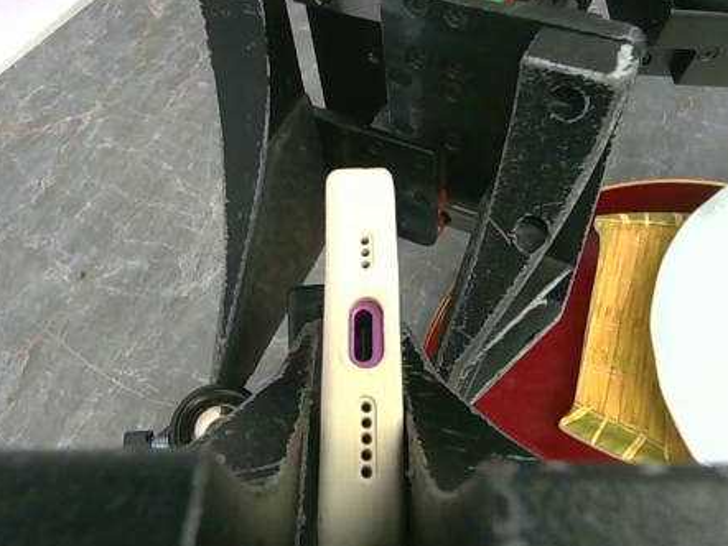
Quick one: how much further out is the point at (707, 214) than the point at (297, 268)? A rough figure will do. by 108 mm
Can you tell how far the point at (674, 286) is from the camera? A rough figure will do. 308 mm, roughly.
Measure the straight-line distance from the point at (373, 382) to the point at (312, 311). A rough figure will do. 87 mm or so.
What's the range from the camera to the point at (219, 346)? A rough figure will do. Close to 188 mm.
